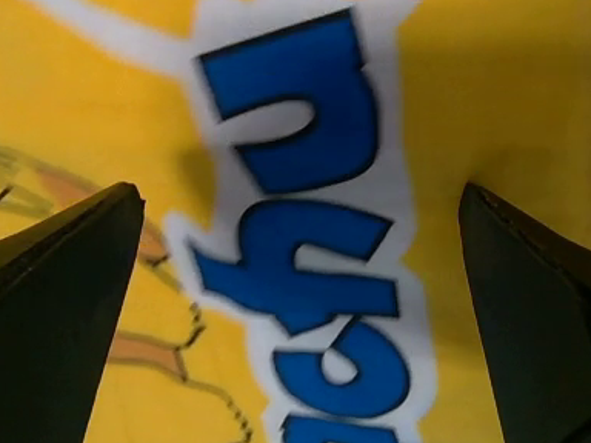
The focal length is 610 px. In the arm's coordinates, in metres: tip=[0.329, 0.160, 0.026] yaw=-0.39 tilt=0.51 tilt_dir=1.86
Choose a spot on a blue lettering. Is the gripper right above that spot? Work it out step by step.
Blue lettering: pixel (311, 219)
Spot straight below the gripper: (314, 178)
Offset right in the picture ≈ -0.002 m
Offset up in the picture ≈ -0.014 m
Picture right, in the arm's axes = (cos(yaw), sin(yaw)) = (cos(-0.39), sin(-0.39)) = (0.925, -0.380)
Picture up, in the arm's axes = (-sin(yaw), cos(yaw)) = (0.380, 0.925)
Move = offset right · picture right + offset up · picture up = -0.002 · (0.925, -0.380) + (-0.014) · (0.380, 0.925) = (-0.007, -0.012) m
New position = tip + move = (0.329, 0.160) + (-0.007, -0.012) = (0.322, 0.148) m
Length of the move = √((-0.007)² + (-0.012)²) = 0.014 m
Lined up (within 0.02 m)? 0.014 < 0.02, so yes
